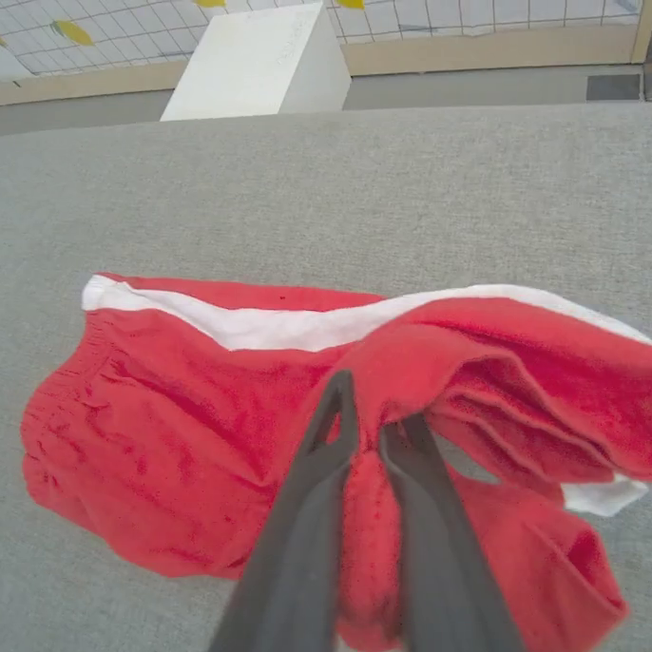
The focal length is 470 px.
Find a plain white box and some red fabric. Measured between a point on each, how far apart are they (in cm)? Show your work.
Plain white box: at (267, 63), depth ~ 72.5 cm
Red fabric: at (165, 419), depth ~ 20.9 cm
Offset in the image plane ~ 46.7 cm
Depth offset = 72.5 - 20.9 = 51.6 cm
Total distance = sqrt(offset in the image plane**2 + depth offset**2) = sqrt(46.7**2 + 51.6**2) = 69.6 cm
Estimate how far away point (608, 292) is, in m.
0.22
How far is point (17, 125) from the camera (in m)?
1.19
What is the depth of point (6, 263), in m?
0.36
